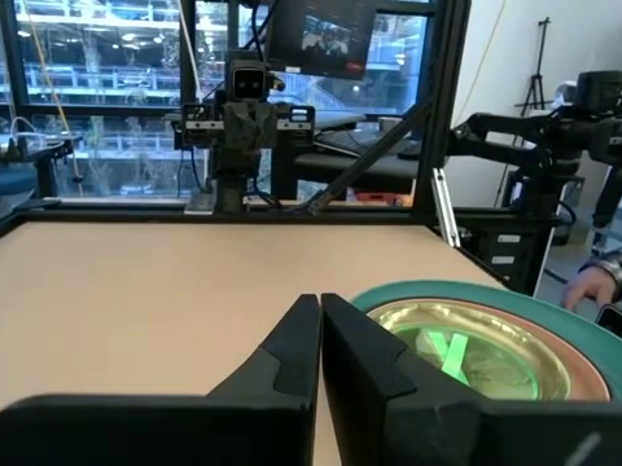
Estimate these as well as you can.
Query: For pixel (360,139) and pixel (223,351), which is farther from the camera?
Result: pixel (360,139)
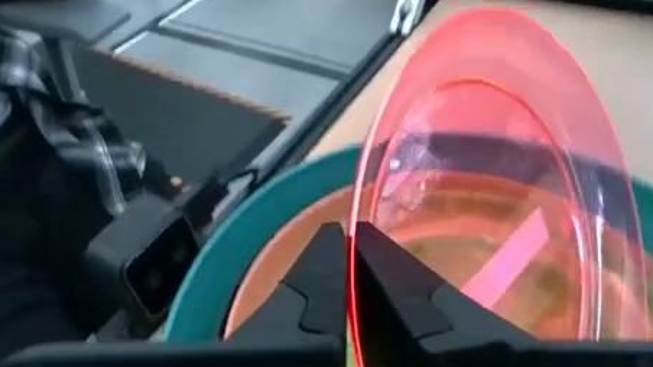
Query: For pixel (645,106) and pixel (51,223), which is farther from the camera?
Result: pixel (51,223)
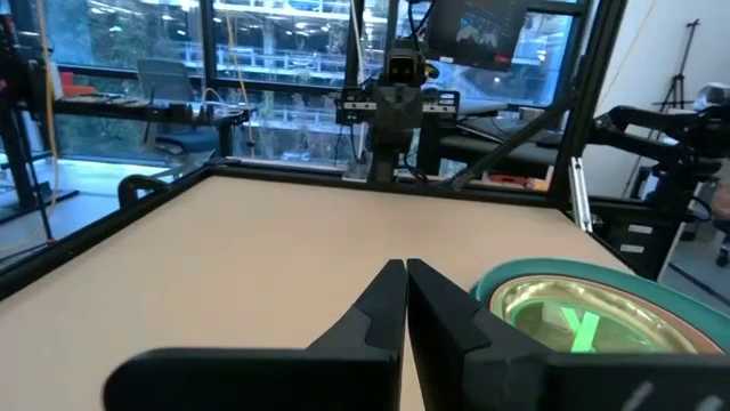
Query: For pixel (120,300) and pixel (508,227), which is farther from the camera?
Result: pixel (508,227)
